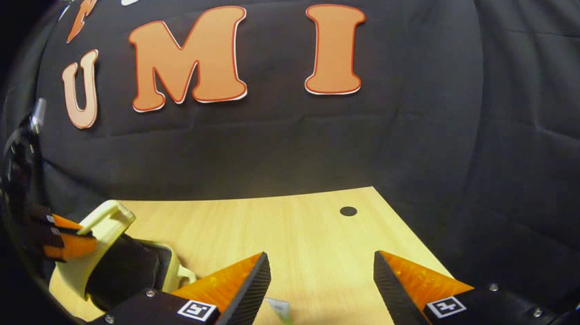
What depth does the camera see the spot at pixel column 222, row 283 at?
Around 10cm.
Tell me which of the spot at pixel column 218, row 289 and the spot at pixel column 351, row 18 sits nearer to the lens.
The spot at pixel column 218, row 289.
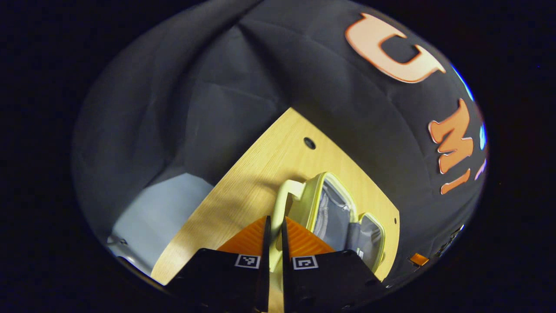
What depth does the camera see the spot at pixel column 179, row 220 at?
Around 64cm.
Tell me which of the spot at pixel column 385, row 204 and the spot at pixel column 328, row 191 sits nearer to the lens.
The spot at pixel column 328, row 191.
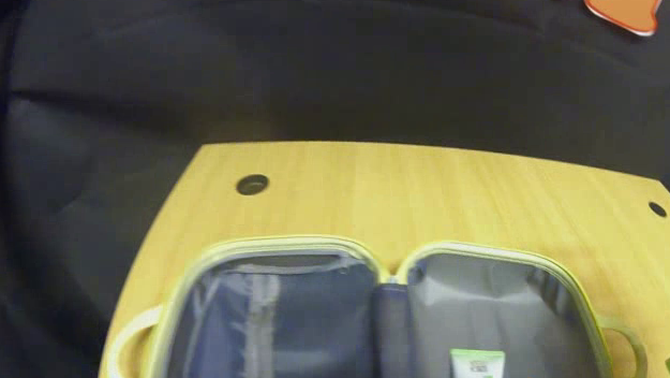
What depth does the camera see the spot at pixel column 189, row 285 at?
Around 33cm.
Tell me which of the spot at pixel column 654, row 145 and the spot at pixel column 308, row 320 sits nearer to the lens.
The spot at pixel column 308, row 320.
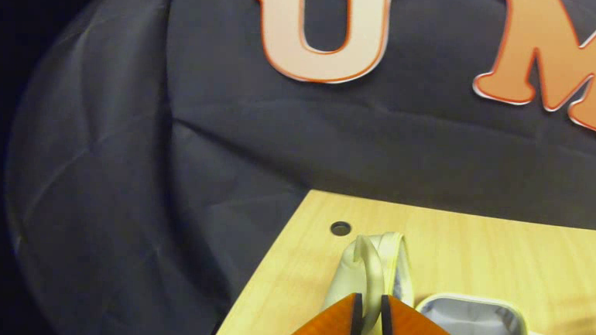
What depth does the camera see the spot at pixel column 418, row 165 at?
Around 55cm.
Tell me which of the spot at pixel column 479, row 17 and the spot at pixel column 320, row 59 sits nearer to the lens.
The spot at pixel column 479, row 17.
